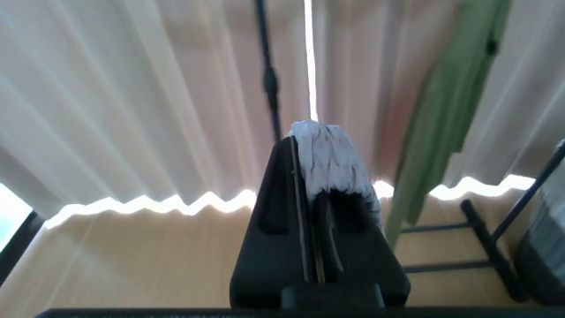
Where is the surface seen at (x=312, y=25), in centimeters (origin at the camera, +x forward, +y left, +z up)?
(68.4, -7.7, 32.0)

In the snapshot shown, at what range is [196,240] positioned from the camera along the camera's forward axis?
122.0 centimetres

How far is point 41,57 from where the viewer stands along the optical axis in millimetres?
763

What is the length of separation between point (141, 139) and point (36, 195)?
65.4 centimetres

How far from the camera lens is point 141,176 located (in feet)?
3.68

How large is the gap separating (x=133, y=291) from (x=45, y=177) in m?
0.57

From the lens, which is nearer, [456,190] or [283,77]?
[283,77]

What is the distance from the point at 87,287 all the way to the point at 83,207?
0.36m

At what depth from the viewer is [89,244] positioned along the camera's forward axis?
1270mm

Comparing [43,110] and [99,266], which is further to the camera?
[99,266]

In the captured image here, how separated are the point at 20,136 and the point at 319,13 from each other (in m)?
1.07

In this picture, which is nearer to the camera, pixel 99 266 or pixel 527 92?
pixel 527 92

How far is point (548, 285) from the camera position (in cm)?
83.7

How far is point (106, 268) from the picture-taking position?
1183mm

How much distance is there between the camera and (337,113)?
2.860 ft

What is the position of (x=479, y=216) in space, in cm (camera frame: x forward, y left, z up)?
(111.4, -78.4, -23.2)

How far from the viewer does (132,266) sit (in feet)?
3.85

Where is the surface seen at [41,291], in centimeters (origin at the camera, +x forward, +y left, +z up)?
(114.8, 97.6, -54.4)

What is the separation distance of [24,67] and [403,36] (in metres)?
1.03

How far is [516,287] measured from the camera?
932 millimetres

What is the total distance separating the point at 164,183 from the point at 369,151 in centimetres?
80.9
